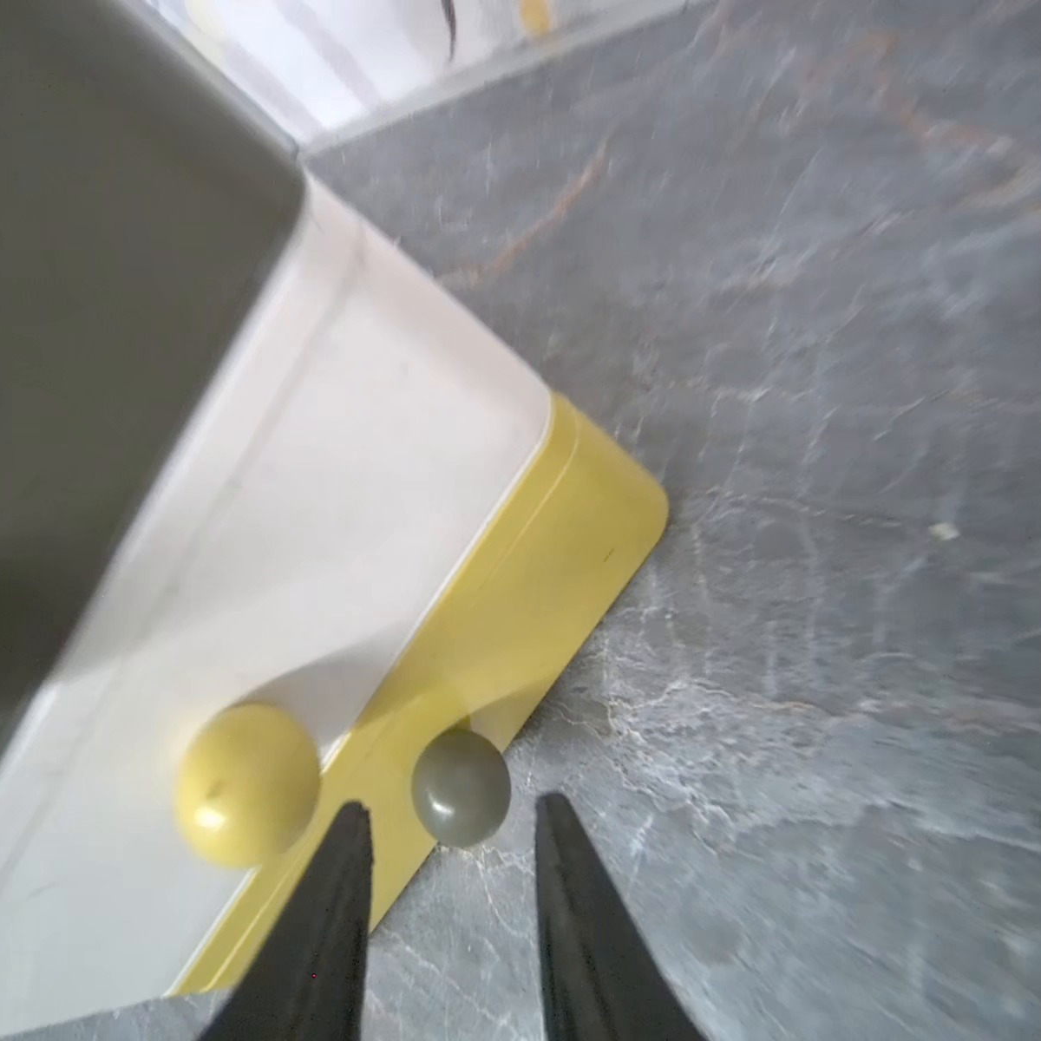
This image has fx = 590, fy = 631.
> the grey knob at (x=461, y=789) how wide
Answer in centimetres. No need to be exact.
3 cm
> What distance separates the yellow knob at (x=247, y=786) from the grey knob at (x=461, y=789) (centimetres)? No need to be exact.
7 cm
